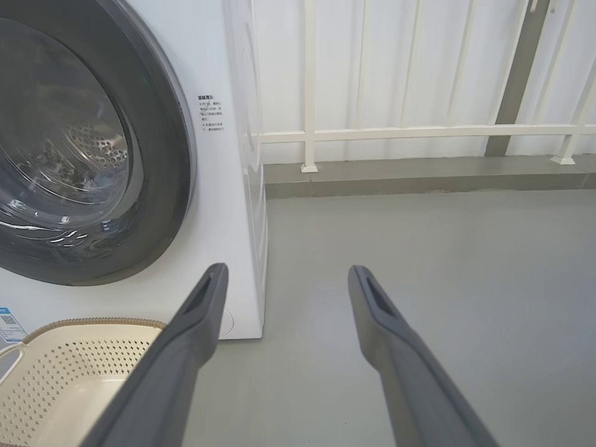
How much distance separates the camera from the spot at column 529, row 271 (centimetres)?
Depth: 84.6 cm.
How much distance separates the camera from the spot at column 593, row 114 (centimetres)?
Depth: 133.2 cm.
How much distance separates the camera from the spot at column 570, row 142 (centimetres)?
Depth: 136.5 cm.
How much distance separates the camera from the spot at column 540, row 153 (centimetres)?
Depth: 145.4 cm.
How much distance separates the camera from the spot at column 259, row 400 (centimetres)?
Depth: 53.4 cm.
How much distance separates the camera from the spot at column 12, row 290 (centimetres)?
Depth: 52.8 cm.
